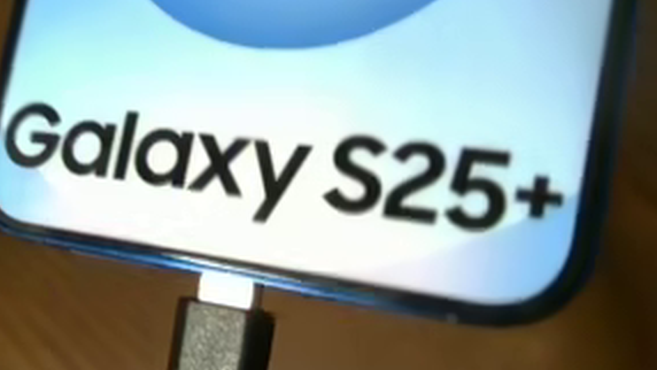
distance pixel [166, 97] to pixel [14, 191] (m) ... 0.020
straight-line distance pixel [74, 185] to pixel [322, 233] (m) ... 0.028
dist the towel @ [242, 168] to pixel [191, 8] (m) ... Not in the image.
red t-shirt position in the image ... Not in frame.
